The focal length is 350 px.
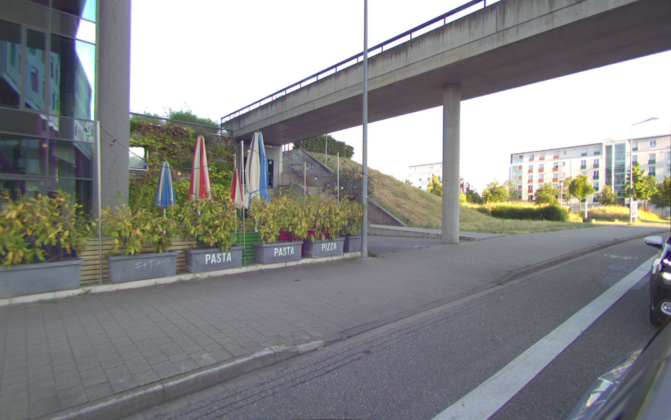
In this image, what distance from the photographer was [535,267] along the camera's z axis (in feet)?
25.8

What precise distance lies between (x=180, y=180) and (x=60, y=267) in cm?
1509

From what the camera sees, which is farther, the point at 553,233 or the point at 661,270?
the point at 553,233

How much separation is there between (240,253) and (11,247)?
134 inches

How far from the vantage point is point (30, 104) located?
11.3 metres

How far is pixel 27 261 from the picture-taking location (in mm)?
5077

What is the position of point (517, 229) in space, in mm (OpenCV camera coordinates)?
(9525, 1153, 17777)

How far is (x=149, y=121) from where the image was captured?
71.0ft

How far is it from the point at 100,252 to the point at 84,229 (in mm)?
523

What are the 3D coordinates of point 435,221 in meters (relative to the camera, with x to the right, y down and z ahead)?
(6.87, 0.95, 22.90)

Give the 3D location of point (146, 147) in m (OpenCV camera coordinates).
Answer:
(-9.84, -2.96, 18.47)

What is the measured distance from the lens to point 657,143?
79.4 metres

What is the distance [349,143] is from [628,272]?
82.9 ft

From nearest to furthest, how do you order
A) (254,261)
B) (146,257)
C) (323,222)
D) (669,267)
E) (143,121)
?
(669,267) < (146,257) < (254,261) < (323,222) < (143,121)

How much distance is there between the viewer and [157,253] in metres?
5.89

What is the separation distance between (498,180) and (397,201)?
5566cm

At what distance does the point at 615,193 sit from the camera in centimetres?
7060

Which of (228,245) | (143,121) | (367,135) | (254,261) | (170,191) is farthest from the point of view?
(143,121)

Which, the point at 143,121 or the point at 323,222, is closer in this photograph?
the point at 323,222

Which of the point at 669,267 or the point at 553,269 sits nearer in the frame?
the point at 669,267

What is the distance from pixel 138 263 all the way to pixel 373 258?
520cm

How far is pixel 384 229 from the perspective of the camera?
16841 mm

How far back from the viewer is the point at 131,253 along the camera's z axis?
227 inches
